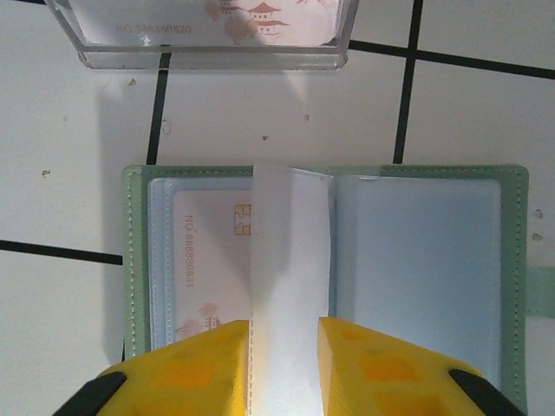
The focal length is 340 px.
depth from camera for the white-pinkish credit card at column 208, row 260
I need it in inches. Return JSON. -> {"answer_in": 5.1}
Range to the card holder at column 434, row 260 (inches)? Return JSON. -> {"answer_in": 5.2}
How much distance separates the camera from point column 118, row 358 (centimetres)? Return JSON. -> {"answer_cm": 13.8}
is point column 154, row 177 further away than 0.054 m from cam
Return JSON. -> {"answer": true}
